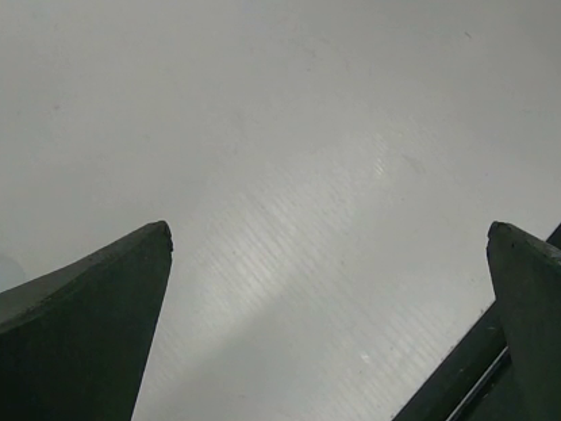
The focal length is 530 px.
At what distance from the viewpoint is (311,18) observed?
1.331 feet

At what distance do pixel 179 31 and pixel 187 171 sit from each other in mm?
104

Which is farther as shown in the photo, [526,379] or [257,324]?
[257,324]

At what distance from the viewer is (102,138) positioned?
14.17 inches

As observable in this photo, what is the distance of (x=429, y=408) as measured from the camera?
1.211 ft

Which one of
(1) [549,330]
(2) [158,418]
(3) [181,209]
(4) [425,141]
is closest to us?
(1) [549,330]

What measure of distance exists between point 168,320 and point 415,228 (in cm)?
18.5

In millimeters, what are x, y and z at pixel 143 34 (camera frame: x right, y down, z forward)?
(-96, -124, 378)

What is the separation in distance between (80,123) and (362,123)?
198 millimetres

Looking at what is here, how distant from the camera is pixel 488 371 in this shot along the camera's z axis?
383 mm

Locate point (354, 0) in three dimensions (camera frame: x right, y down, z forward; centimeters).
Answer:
(6.0, -17.0, 41.6)

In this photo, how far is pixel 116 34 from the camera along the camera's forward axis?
1.227 ft

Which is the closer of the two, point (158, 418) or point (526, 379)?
point (526, 379)

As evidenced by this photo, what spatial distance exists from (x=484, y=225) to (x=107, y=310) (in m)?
0.348

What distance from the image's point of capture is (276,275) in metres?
0.365

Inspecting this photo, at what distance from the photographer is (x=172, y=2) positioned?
15.21 inches

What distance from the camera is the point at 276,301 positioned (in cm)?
36.2

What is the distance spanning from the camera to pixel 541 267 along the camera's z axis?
0.350ft

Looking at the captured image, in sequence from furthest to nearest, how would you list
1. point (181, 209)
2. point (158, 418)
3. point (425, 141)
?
point (425, 141) → point (181, 209) → point (158, 418)

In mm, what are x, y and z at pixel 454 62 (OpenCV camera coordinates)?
(145, -123, 424)

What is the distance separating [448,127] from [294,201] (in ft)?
0.465

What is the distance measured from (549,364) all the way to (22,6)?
0.386 metres

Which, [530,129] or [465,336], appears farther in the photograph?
[530,129]
